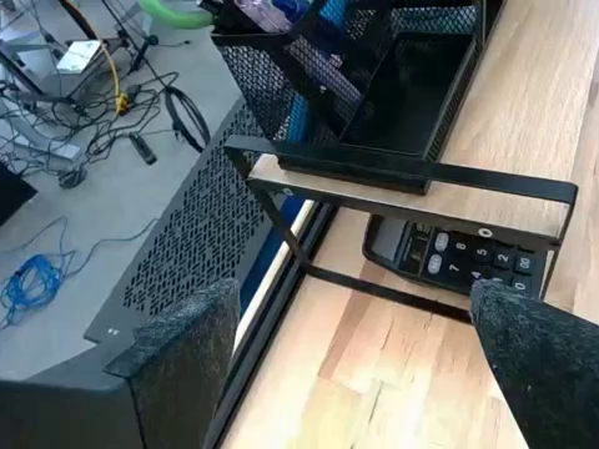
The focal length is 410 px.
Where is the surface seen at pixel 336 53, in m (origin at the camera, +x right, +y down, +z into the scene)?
(0.020, -0.094, 0.220)

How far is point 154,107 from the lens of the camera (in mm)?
2128

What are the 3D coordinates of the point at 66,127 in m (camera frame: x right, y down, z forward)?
(-1.296, -0.539, 2.321)

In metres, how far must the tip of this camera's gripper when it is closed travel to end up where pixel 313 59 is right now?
0.140

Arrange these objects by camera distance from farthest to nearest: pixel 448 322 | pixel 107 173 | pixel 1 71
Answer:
pixel 1 71 → pixel 107 173 → pixel 448 322

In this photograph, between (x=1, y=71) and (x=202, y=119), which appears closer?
(x=202, y=119)

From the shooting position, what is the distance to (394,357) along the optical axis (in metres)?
0.327

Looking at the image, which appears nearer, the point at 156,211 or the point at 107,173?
the point at 156,211

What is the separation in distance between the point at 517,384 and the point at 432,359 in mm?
250

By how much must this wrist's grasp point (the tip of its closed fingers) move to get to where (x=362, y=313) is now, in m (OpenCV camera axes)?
(0.040, 0.059, 0.249)

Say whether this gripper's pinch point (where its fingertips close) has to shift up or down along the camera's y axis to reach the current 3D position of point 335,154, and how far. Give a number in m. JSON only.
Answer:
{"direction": "up", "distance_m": 0.060}

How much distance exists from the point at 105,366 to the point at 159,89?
7.907 ft

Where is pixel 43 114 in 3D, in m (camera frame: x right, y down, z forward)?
(-1.496, -0.646, 2.438)

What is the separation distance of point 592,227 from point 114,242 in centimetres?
162.2

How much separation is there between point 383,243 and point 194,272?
39.7cm

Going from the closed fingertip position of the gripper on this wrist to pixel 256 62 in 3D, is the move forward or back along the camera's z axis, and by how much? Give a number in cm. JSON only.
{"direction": "forward", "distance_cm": 10.1}

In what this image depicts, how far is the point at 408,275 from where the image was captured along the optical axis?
0.335 meters

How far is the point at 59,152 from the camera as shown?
2142mm

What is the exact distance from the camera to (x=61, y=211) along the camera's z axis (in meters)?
1.866

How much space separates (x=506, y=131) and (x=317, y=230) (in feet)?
0.693

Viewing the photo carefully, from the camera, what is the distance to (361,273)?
0.380 m

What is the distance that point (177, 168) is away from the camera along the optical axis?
5.770ft

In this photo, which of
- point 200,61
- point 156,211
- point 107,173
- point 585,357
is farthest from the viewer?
point 200,61

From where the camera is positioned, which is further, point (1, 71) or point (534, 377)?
point (1, 71)

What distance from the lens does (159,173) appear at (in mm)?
1780

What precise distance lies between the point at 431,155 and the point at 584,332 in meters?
0.160

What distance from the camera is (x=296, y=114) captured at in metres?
0.232
